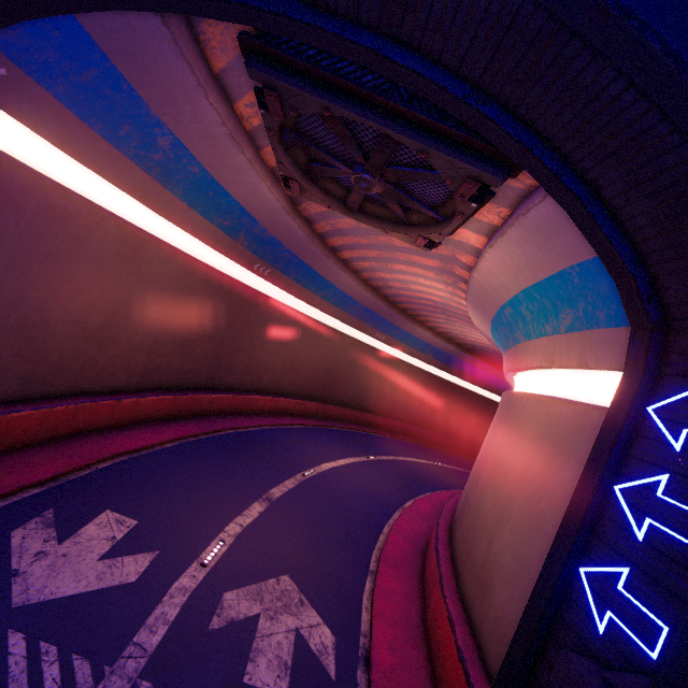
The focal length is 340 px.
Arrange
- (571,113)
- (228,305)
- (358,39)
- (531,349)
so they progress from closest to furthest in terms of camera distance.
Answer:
1. (571,113)
2. (358,39)
3. (531,349)
4. (228,305)

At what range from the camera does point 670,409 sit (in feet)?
17.4

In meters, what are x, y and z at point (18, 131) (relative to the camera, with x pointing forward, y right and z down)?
(7.92, -7.48, -4.89)

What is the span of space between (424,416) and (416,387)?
13.3 ft

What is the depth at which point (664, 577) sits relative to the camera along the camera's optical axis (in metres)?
4.48

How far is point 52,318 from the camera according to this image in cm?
1030

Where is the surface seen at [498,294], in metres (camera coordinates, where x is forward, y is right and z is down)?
(12.09, 5.42, -1.76)

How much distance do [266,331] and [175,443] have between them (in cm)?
926

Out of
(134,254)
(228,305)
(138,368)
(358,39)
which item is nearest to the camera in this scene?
(358,39)

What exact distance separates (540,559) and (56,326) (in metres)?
14.4

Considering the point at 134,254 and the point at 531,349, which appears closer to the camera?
the point at 531,349

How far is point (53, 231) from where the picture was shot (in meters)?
9.34

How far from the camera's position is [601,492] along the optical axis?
5695 mm

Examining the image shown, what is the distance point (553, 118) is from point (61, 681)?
38.7ft

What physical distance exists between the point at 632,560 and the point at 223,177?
14.1 meters

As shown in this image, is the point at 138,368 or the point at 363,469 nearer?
the point at 138,368

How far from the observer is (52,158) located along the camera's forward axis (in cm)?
887

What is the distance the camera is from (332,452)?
22766mm

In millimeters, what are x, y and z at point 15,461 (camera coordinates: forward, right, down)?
(9742, -9301, 3334)

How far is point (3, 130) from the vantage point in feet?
25.2

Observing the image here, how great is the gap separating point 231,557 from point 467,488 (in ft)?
31.9

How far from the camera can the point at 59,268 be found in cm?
991

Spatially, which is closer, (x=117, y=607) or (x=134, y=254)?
(x=117, y=607)
